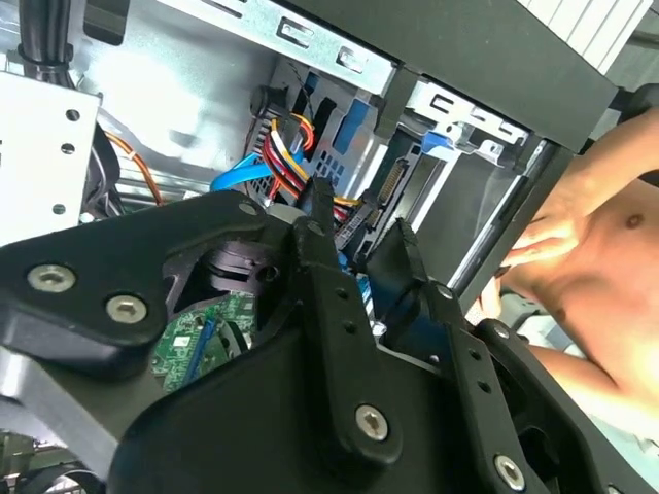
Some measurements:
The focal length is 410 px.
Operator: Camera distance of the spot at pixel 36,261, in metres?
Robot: 0.065m
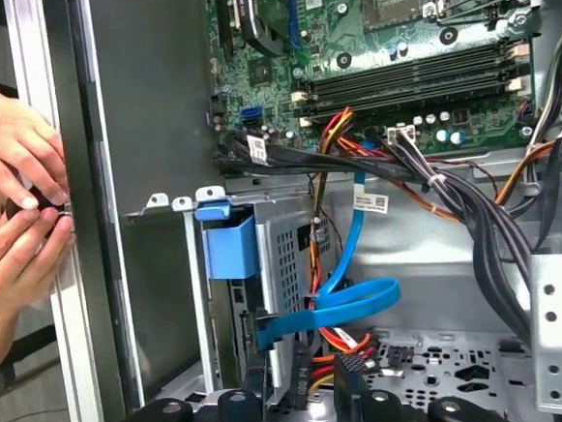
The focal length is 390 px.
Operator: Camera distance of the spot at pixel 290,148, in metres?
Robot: 0.247m
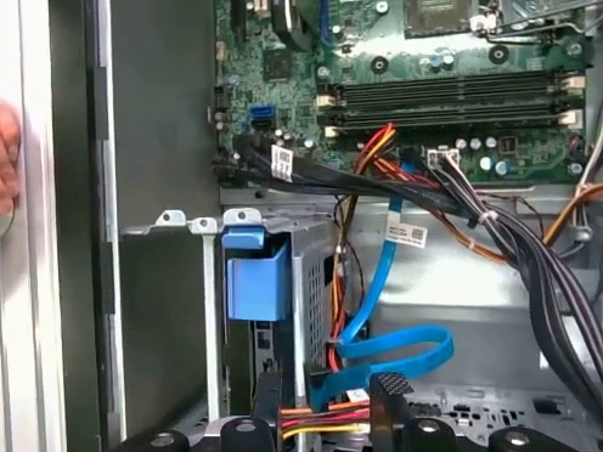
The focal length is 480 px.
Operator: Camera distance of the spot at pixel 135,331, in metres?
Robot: 0.247m
